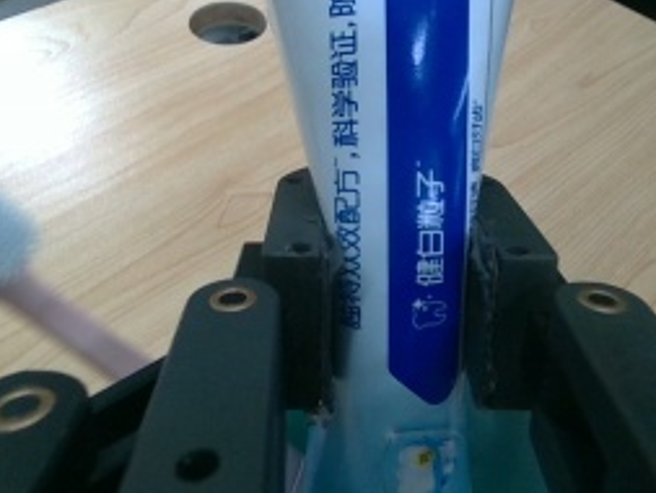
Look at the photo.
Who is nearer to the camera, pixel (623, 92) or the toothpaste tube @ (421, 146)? the toothpaste tube @ (421, 146)
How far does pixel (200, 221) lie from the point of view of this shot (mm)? 263 mm
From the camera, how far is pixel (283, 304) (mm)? 82 mm
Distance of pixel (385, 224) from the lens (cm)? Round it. 8 cm
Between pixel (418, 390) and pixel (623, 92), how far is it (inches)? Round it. 13 in
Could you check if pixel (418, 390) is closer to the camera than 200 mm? yes
